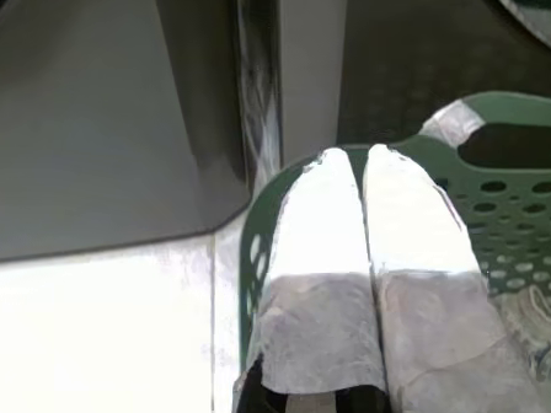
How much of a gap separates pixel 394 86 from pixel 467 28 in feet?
0.28

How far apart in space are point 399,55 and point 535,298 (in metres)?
0.27

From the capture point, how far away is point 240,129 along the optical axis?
706 mm

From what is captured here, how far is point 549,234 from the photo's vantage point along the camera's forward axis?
24.73 inches

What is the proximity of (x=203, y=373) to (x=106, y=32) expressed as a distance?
37.8 cm

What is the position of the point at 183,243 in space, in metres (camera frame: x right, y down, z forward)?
(-0.095, 0.039, 0.843)

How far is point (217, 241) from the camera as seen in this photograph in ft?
2.77

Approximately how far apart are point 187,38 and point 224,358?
0.35 meters

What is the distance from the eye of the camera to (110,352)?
798 millimetres

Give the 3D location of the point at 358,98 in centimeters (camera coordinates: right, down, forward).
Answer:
(6.3, -8.1, 60.4)

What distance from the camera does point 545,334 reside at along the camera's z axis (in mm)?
695

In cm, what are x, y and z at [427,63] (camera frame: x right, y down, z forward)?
(10.5, -9.9, 55.1)

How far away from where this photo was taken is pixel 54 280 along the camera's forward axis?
829 mm

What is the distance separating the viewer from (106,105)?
607mm

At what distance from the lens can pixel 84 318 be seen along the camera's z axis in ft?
2.67

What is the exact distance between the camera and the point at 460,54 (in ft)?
1.76
